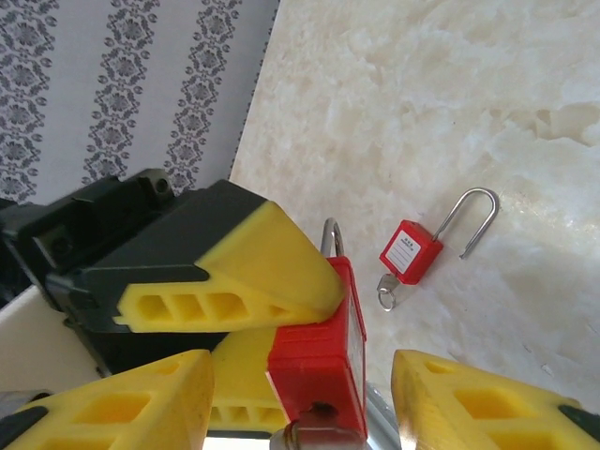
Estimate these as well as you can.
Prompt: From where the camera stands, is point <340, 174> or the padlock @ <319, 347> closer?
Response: the padlock @ <319, 347>

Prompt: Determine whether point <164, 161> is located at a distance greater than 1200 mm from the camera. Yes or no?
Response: no

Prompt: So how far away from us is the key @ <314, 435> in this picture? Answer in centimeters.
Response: 9.4 cm

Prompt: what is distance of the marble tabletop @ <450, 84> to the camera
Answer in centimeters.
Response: 32.9 cm

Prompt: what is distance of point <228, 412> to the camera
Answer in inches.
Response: 5.3 in

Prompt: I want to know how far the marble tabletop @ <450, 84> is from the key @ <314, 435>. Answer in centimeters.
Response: 32.5 cm

